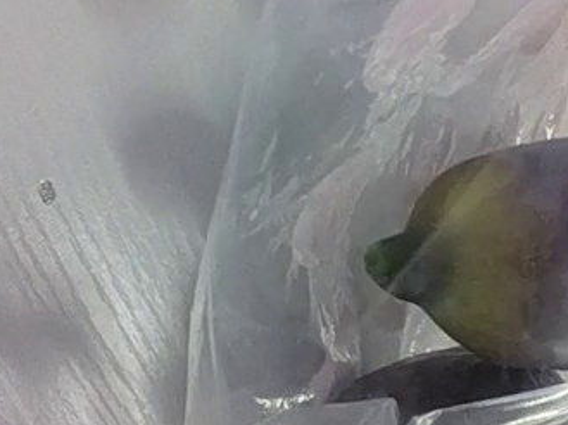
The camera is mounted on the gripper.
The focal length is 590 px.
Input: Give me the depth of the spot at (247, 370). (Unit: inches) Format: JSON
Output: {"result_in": 5.6}
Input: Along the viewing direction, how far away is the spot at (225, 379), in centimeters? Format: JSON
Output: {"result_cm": 14.1}
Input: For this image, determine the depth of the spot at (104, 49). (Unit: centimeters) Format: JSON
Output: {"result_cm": 12.4}
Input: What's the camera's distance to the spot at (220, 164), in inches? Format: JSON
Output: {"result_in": 5.7}
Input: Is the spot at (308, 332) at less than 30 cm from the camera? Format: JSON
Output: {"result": true}
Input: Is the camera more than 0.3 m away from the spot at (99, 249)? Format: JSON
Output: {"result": false}
